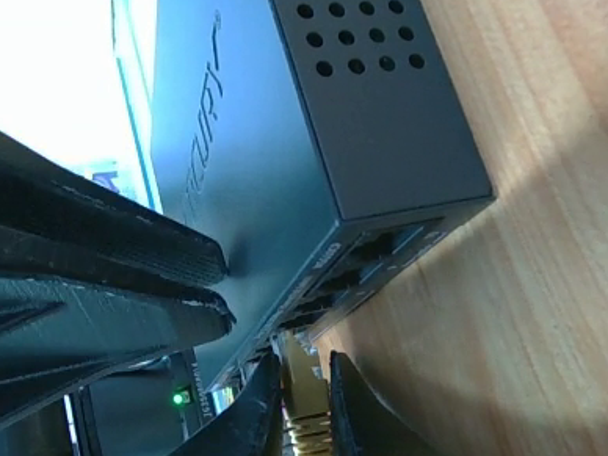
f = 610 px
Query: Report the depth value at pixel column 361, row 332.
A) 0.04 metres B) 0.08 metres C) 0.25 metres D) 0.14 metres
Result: D
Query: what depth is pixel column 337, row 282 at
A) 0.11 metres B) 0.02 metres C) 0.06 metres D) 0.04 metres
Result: A
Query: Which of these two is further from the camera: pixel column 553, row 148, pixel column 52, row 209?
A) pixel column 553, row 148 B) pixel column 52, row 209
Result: B
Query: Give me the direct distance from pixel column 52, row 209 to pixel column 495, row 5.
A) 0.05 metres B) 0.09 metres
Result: B
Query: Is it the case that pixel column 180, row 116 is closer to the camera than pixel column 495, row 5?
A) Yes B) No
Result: B
